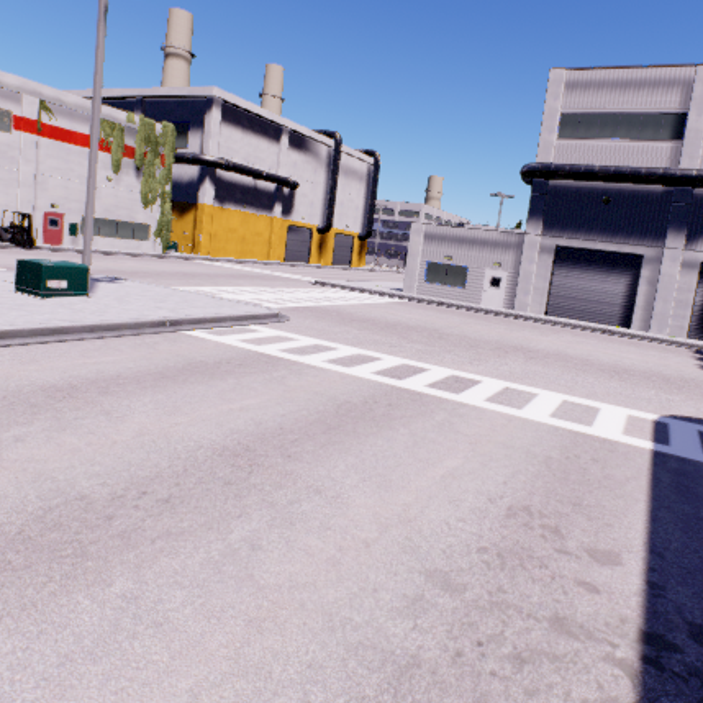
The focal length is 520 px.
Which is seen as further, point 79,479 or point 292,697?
point 79,479

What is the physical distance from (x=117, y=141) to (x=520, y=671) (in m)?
47.5

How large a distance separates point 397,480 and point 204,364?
20.5 feet

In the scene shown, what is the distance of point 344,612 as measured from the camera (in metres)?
4.34

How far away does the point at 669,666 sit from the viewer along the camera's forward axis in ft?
13.0

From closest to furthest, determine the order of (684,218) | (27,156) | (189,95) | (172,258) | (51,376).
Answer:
(51,376)
(684,218)
(27,156)
(172,258)
(189,95)

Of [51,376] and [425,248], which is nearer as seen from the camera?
[51,376]

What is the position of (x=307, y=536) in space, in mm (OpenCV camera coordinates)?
(-398, 1792, 5376)

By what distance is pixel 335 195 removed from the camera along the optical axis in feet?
215

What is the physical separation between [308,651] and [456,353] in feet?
43.2

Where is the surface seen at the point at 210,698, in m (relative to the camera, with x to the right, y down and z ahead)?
(-0.83, 2.11, 3.52)

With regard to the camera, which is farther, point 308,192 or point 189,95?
point 308,192

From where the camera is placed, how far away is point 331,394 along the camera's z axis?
34.1 feet

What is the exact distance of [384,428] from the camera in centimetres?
871

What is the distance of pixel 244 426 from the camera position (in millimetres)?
8205

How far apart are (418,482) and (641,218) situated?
2812 cm

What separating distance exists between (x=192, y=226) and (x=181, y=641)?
53.1 metres

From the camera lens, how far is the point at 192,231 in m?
53.1

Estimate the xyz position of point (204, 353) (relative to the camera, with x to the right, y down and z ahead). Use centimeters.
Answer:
(-335, -2, 1272)

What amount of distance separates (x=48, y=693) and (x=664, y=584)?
5066mm

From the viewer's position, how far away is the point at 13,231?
3640 centimetres

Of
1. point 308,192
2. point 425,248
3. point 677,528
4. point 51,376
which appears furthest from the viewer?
point 308,192

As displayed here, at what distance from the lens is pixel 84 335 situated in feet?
42.4
